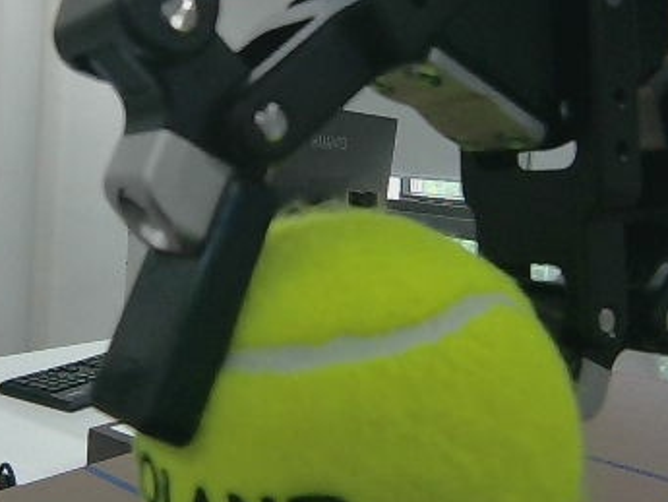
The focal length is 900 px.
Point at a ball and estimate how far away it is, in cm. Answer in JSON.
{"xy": [374, 481], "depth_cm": 11.2}
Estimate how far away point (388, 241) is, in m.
0.131
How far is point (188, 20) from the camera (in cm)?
12.3
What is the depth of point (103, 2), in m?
0.119
